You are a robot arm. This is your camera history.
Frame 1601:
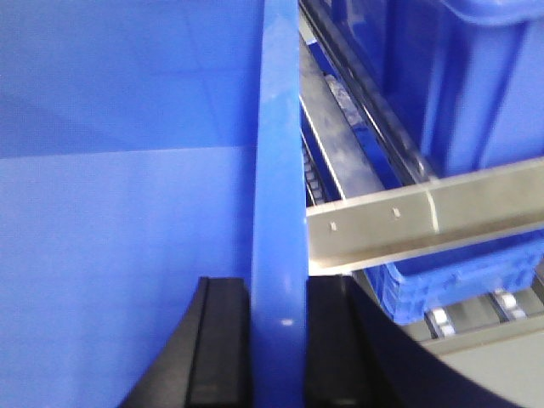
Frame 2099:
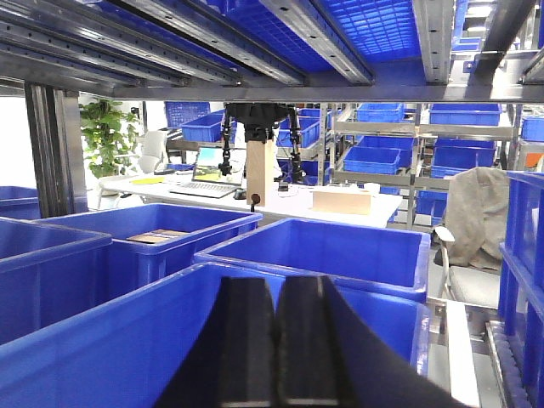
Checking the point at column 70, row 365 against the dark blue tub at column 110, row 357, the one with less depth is the point at column 70, row 365.
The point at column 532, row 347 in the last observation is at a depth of 74 centimeters.
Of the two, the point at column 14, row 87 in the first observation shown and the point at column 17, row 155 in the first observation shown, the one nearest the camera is the point at column 14, row 87 in the first observation shown.
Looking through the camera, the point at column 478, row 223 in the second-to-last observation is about 39 centimeters away.
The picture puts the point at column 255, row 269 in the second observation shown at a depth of 55 centimeters.
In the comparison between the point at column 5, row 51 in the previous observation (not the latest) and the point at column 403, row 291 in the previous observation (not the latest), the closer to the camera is the point at column 5, row 51 in the previous observation (not the latest).
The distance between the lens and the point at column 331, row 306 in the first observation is 10 centimeters.
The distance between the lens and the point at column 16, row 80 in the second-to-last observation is 27 centimeters.
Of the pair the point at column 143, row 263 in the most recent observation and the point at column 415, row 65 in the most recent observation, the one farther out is the point at column 415, row 65 in the most recent observation.
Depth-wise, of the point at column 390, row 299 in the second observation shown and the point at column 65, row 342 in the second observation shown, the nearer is the point at column 65, row 342 in the second observation shown.
